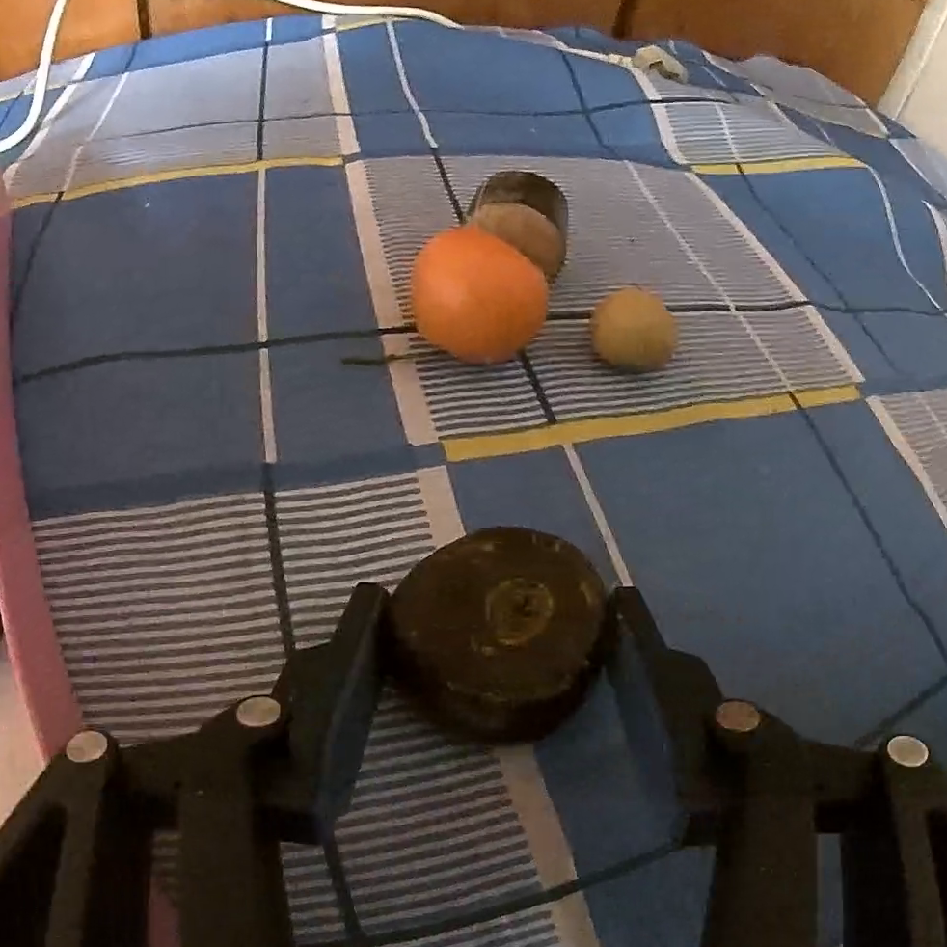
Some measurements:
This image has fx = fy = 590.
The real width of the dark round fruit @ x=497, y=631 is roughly 4 centimeters.
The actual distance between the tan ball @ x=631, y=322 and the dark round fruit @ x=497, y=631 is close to 10 centimeters.
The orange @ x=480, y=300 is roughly 4 centimeters across.
